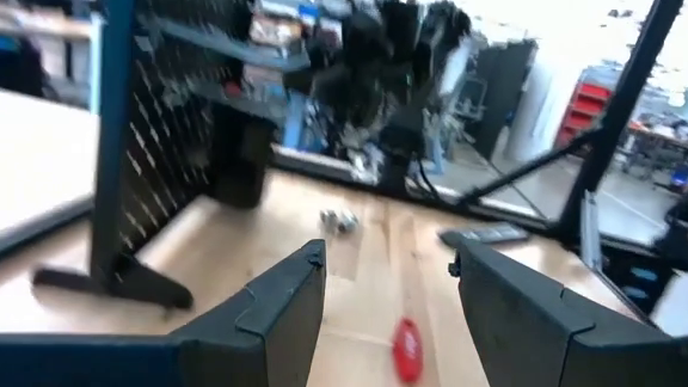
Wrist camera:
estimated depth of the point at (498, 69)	4.591 m
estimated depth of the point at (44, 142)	0.652 m
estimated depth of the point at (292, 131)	2.393 m
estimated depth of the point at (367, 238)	0.577 m
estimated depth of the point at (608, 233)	0.802 m
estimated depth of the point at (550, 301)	0.067 m
